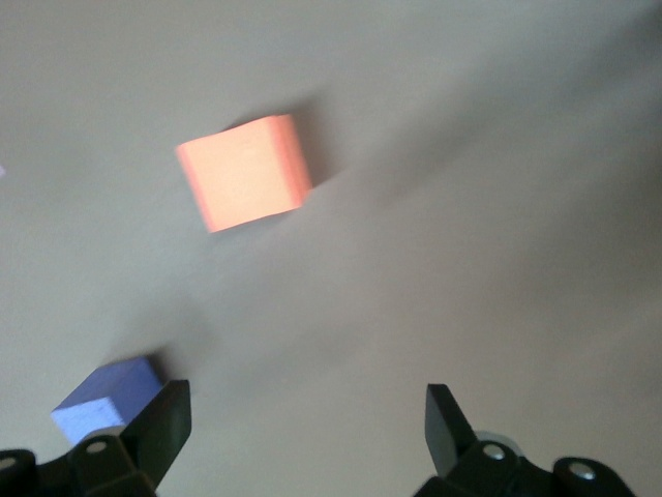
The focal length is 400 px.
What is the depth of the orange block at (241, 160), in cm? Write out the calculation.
Physical size ≈ 5.7 cm
Edges: (232, 129), (257, 217)
Size in the image = √((257 - 232)² + (217 - 129)²) = 91 px
Distance from the camera = focal length × physical size / size in the image = 400 × 5.7 / 91 = 25.1 cm
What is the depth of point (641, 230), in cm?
30.0
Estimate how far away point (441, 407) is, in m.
0.132
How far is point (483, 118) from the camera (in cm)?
28.4
